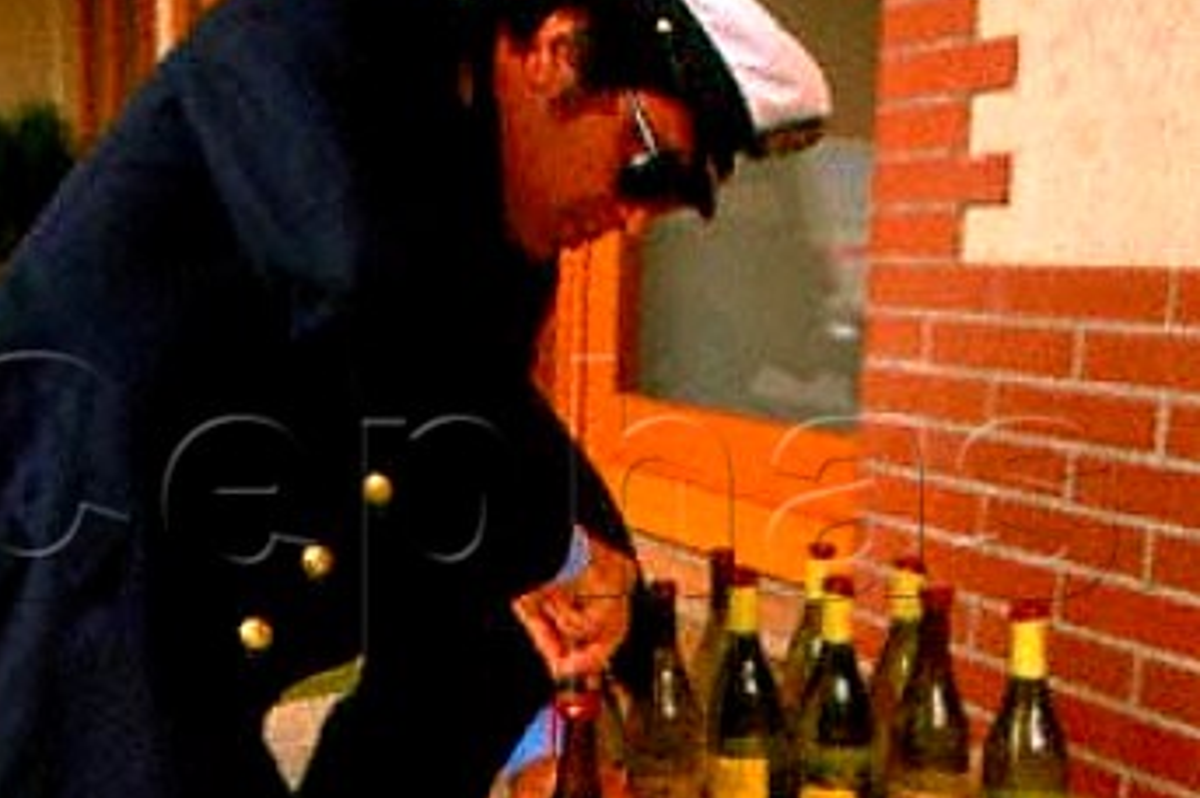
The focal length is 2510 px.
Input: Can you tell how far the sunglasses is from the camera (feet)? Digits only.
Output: 7.3
